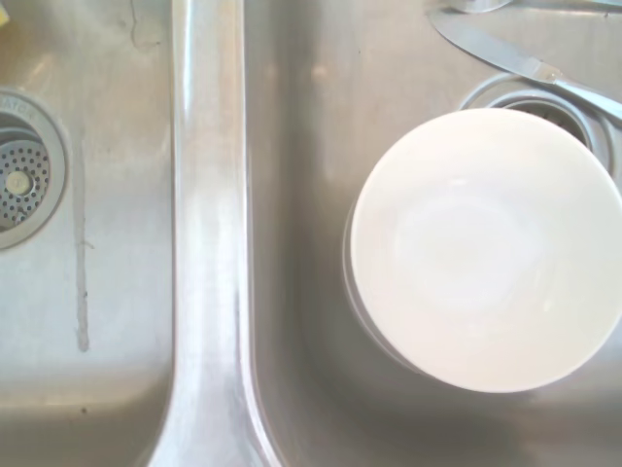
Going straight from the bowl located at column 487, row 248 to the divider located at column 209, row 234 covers 19.2 cm.
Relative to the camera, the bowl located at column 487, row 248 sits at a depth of 35.2 cm.
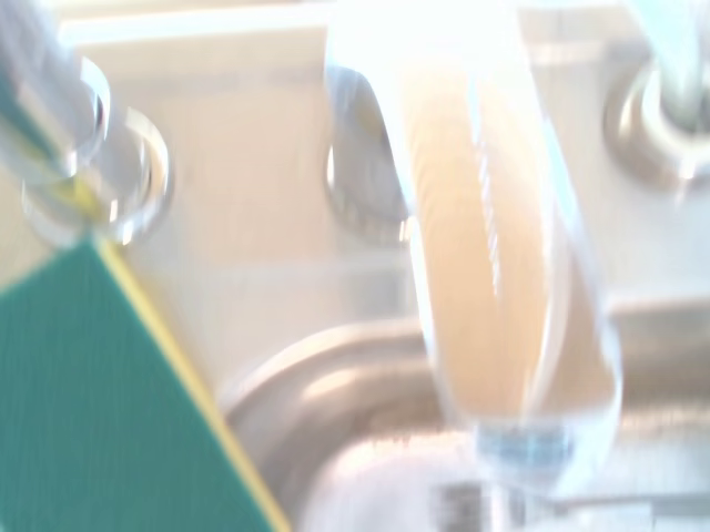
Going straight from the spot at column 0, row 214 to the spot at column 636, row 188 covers 32.8 cm.
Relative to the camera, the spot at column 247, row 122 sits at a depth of 36.3 cm.
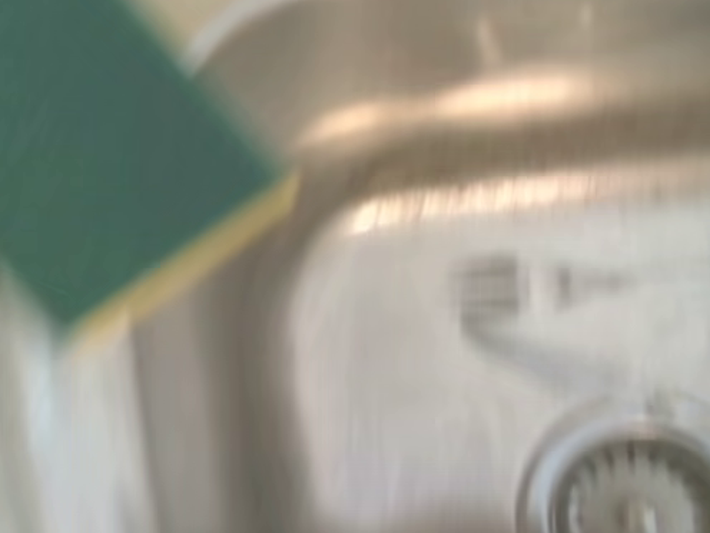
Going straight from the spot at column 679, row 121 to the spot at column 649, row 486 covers 17.3 cm.
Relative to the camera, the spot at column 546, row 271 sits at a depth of 41.0 cm.
